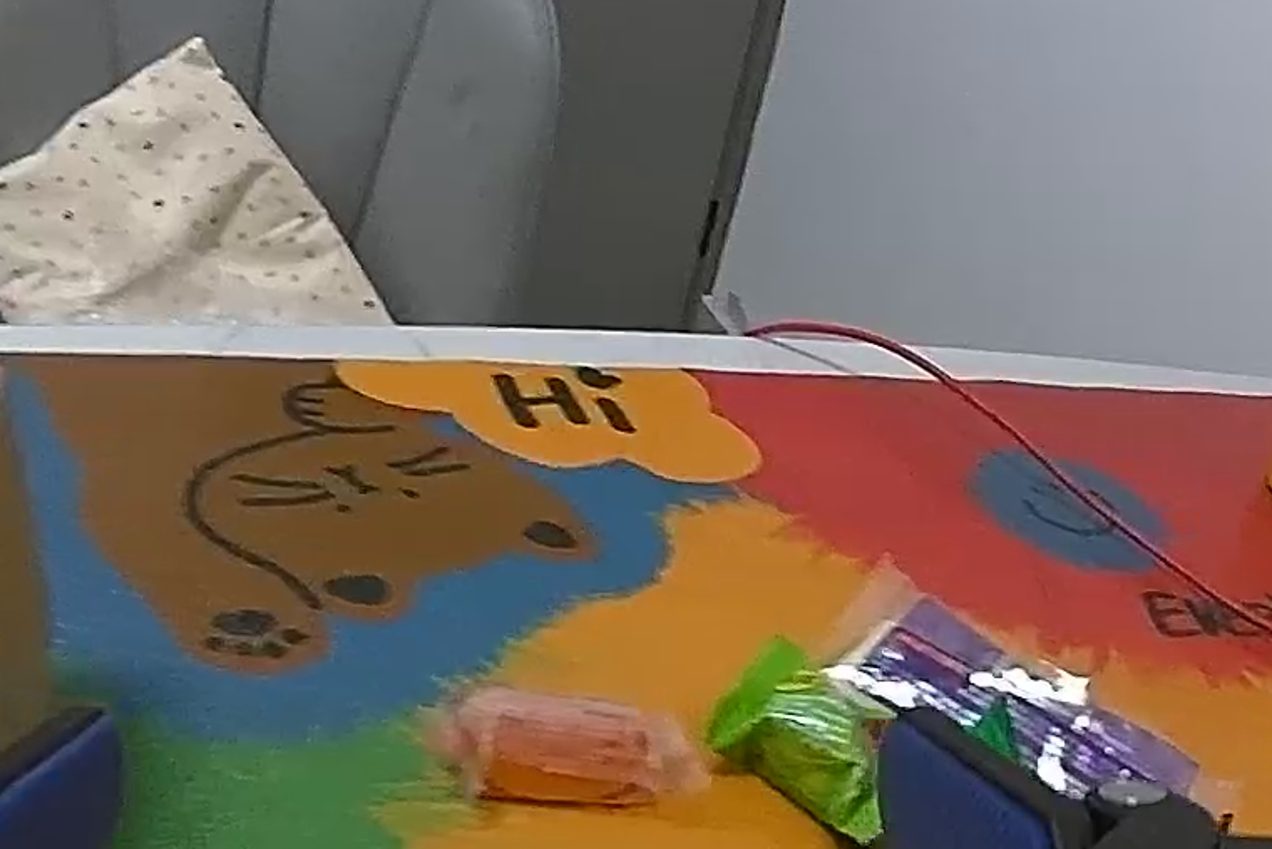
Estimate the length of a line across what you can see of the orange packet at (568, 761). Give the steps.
Real span: about 3.0 cm
Edge pixels: (563, 806), (576, 695)
Span in the image = sqrt((576 - 563)^2 + (806 - 695)^2) = 112 px
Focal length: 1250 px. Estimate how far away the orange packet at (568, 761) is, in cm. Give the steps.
Depth = focal length * real span / span in the image = 1250 * 3.0 / 112 = 33.5 cm
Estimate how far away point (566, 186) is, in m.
2.070
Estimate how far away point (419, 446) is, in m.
0.458
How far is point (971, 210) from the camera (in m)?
1.488
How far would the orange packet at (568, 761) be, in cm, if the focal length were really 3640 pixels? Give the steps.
Depth = focal length * real span / span in the image = 3640 * 3.0 / 112 = 97.5 cm
